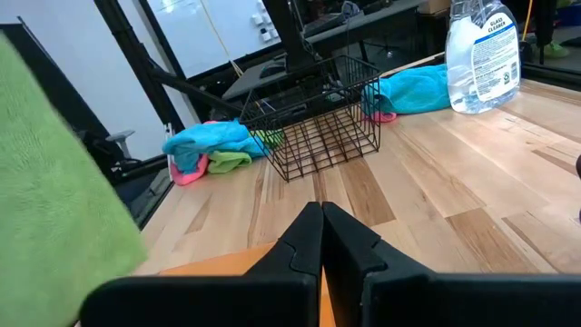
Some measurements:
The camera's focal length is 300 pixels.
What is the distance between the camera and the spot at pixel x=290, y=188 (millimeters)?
475 mm from the camera.
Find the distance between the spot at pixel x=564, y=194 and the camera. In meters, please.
Its depth is about 0.280 m.
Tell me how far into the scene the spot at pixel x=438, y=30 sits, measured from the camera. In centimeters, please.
I'd say 251.3 cm.
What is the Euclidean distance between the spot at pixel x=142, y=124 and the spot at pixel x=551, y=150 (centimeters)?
~328.6 cm
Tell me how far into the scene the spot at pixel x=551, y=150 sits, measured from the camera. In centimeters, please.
Estimated at 34.0 cm.
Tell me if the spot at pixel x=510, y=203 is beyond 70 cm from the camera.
No
